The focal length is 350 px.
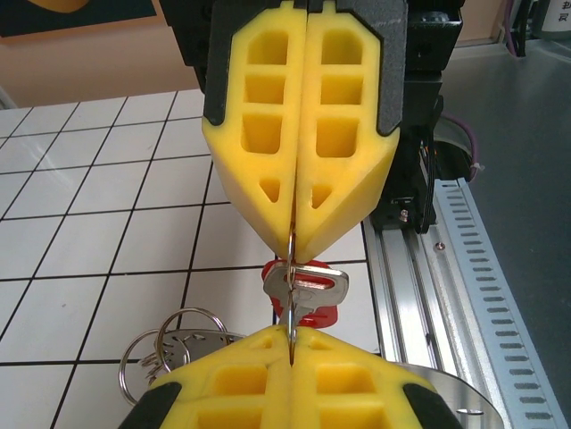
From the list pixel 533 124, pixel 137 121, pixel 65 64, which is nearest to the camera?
pixel 533 124

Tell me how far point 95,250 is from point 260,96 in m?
0.42

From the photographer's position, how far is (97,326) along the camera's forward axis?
0.37 meters

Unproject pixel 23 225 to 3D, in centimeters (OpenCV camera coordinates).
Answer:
(-36.1, 1.3, 48.4)

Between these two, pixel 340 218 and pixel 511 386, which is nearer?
pixel 340 218

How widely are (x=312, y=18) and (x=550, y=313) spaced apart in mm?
359

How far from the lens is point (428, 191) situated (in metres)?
0.39

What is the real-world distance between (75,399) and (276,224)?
35.3 centimetres

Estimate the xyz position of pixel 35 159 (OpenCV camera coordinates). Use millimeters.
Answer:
(-412, -94, 579)

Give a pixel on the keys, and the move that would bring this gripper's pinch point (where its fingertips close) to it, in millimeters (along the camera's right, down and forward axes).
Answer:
(308,289), offset (6, -13, 8)

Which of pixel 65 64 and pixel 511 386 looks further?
pixel 65 64

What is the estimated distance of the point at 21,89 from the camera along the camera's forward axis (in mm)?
734

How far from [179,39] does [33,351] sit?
384mm

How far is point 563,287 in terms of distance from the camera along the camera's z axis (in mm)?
335

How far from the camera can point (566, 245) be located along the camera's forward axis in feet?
1.19

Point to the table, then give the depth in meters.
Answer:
[89,241], 0.449 meters

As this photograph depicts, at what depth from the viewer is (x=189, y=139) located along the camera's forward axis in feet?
1.83

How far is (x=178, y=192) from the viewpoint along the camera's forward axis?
0.49 m

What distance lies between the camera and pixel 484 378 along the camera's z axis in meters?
0.29
